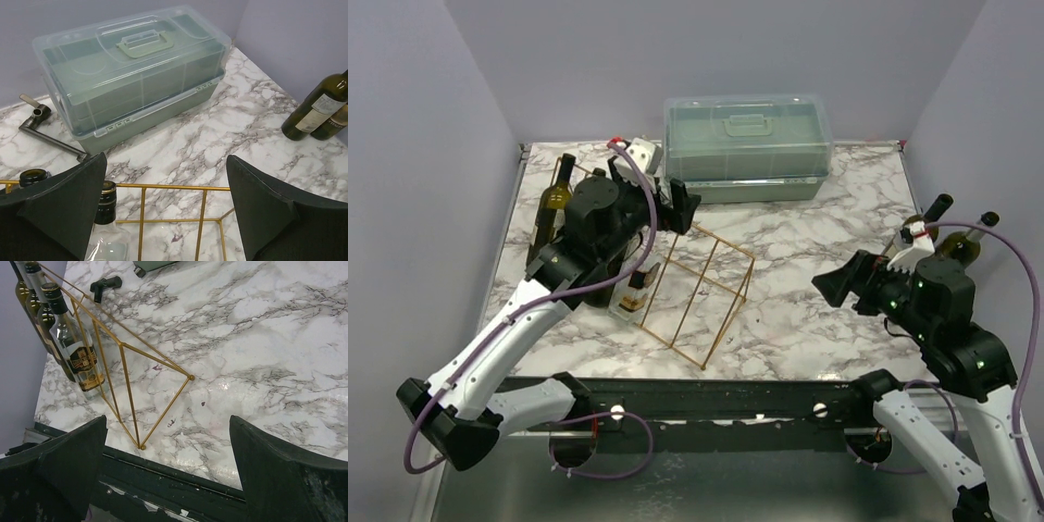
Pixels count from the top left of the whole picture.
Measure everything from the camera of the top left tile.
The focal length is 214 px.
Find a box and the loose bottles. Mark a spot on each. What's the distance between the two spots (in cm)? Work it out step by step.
Box: pixel (135, 70), depth ≈ 40.5 cm
Loose bottles: pixel (312, 111), depth ≈ 53.1 cm
Gap across the image ≈ 42.5 cm
Depth gap = 53.1 - 40.5 = 12.6 cm
Straight-line distance = sqrt(gap across the image^2 + depth gap^2) = sqrt(42.5^2 + 12.6^2) = 44.3 cm
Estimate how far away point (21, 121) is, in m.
0.547
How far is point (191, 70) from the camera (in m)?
0.489
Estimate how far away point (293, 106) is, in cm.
71.3
